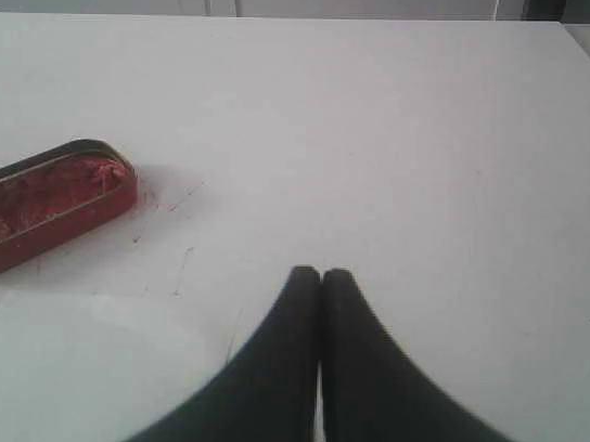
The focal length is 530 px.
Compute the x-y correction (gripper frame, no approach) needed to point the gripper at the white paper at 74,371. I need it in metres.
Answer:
To line the gripper up with the white paper at 74,371 in its own frame, it should move 0.129 metres left and 0.125 metres down.
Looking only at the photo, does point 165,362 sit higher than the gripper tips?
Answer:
No.
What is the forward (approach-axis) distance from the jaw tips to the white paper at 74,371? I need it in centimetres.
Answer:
The gripper's remaining advance to be level with the white paper at 74,371 is 12.7 centimetres.
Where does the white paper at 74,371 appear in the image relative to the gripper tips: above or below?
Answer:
The white paper at 74,371 appears below the gripper tips in the image.
